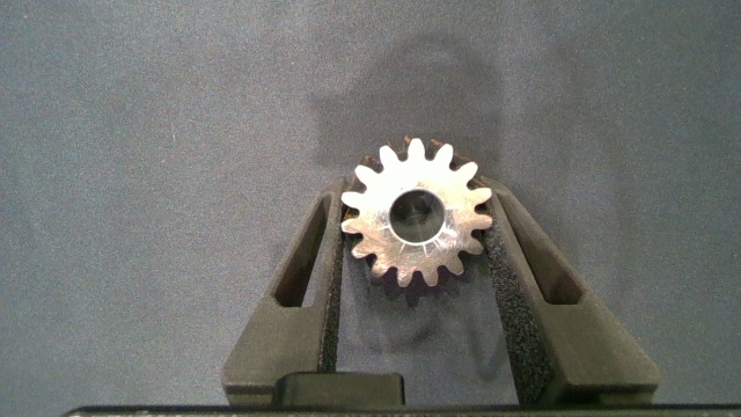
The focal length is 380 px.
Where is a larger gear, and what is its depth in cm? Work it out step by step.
Pixel: (433, 189)
Endpoints: (416, 139), (416, 270)
Size in pixels = 270 − 139 = 131 px
Real size ≈ 3.7 cm
Depth = focal length × real size ÷ size in pixels = 380 × 3.7 ÷ 131 = 10.7 cm
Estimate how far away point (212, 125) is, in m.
0.122
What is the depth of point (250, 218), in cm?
12.9
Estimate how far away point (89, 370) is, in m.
0.145
